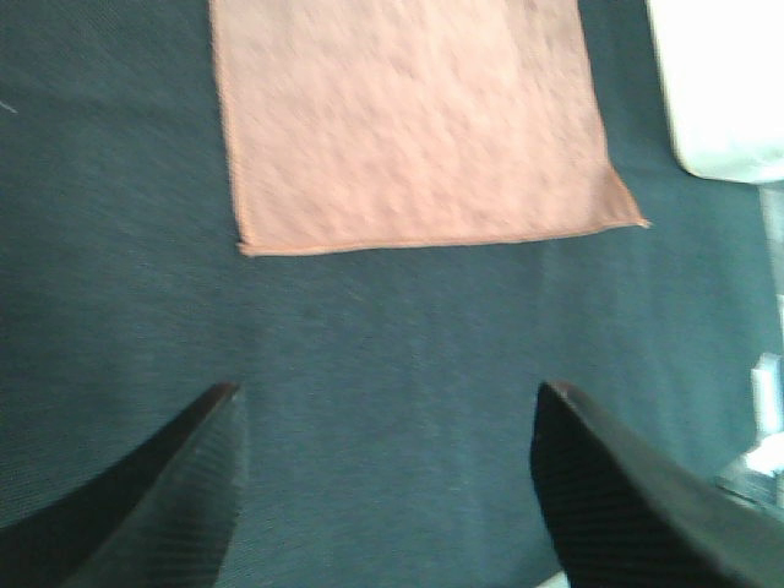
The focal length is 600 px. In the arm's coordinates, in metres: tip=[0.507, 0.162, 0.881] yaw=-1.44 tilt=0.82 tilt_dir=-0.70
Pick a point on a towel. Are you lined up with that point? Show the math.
Towel: pixel (404, 116)
Where the gripper would land if it went straight down: (134, 391)
Gap right in the image ≈ 0.150 m
Gap up in the image ≈ 0.161 m
Image right, in the arm's axes = (cos(yaw), sin(yaw)) = (cos(-1.44), sin(-1.44)) = (0.130, -0.991)
Image up, in the arm's axes = (-sin(yaw), cos(yaw)) = (0.991, 0.130)
Move = gap right × image right + gap up × image up = 0.150 × (0.130, -0.991) + 0.161 × (0.991, 0.130) = (0.179, -0.128) m
New position = tip + move = (0.507, 0.162) + (0.179, -0.128) = (0.686, 0.034) m
Distance to move = √(0.179² + (-0.128)²) = 0.220 m
Lined up (within 0.02 m)? 0.220 ≥ 0.02, so no
